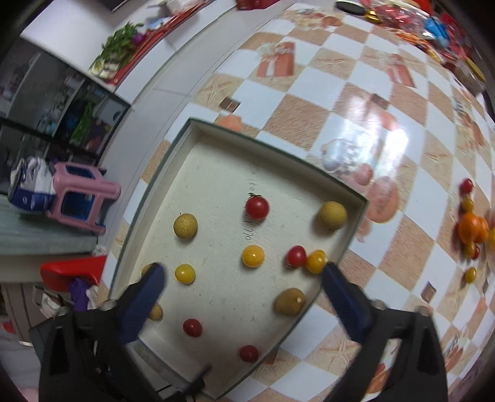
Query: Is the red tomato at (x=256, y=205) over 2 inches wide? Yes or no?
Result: No.
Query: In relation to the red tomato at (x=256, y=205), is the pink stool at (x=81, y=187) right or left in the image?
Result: Left.
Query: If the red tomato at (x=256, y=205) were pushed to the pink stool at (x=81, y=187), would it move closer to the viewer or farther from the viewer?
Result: Farther.
